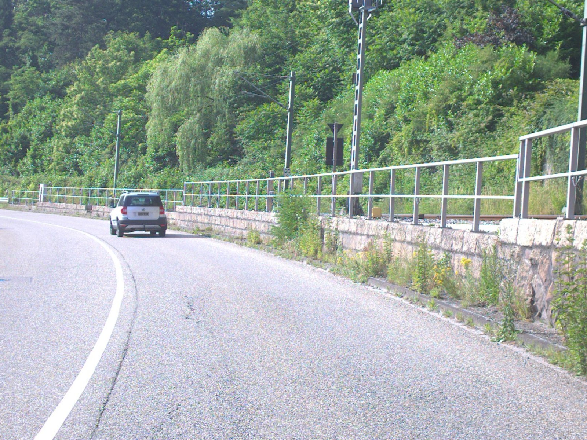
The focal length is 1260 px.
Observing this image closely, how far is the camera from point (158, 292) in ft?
64.3

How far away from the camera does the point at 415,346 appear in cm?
1291

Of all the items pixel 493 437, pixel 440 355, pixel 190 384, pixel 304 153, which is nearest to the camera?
pixel 493 437

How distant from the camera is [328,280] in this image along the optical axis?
22.1 metres

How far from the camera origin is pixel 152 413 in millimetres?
8768

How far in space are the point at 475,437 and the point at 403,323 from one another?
22.6ft

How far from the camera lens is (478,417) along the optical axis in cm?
890

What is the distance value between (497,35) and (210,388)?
50.9 meters

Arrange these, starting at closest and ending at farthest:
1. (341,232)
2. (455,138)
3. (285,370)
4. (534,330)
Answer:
(285,370) < (534,330) < (341,232) < (455,138)

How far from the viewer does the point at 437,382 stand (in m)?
10.4

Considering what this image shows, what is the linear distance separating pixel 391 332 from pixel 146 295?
18.9ft

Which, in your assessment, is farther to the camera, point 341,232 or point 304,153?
point 304,153

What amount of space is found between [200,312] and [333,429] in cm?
812

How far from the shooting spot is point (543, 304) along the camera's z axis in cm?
1415

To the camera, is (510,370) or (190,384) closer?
(190,384)

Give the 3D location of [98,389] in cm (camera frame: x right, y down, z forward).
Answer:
(-155, 134, 1000)

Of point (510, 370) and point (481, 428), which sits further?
point (510, 370)

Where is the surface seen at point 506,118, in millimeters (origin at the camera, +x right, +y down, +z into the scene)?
(8394, -3979, 49756)

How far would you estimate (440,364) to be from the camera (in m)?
11.5

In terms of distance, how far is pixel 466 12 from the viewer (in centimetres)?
7145

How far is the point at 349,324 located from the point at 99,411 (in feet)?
20.7

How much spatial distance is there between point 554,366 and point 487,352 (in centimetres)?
115

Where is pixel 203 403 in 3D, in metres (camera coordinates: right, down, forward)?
(-0.68, 1.38, 9.53)
